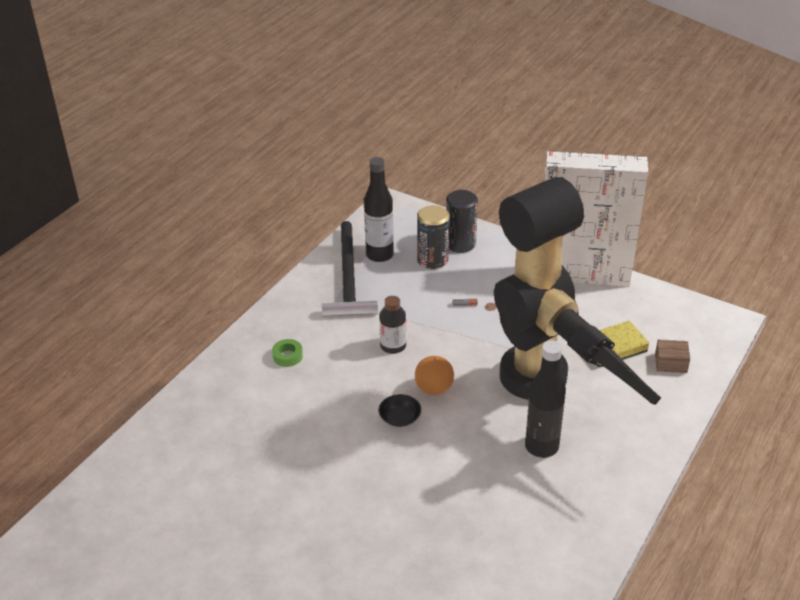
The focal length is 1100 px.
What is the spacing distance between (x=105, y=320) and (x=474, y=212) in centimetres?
147.7

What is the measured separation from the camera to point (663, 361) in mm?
2021

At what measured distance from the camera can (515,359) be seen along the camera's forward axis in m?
1.993

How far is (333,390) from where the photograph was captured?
79.16 inches

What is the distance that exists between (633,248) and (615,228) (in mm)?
61

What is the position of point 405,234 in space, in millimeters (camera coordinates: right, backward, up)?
(12, -2370, 142)

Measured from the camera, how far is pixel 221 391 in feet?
6.602

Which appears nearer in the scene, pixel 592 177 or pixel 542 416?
pixel 542 416

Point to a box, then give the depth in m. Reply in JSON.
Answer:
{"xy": [604, 214], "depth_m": 2.119}

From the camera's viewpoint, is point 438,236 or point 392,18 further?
point 392,18

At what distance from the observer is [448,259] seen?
2.293m

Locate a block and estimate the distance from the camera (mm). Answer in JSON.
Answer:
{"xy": [672, 356], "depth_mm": 2016}

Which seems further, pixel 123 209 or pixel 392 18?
pixel 392 18

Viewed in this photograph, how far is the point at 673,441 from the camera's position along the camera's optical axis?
1.905 m

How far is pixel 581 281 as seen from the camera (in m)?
2.232

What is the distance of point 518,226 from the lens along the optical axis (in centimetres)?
178.1

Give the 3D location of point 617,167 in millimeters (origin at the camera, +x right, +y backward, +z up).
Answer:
(408, -2058, 249)

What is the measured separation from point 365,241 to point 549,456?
655mm

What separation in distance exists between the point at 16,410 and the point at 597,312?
168.9cm
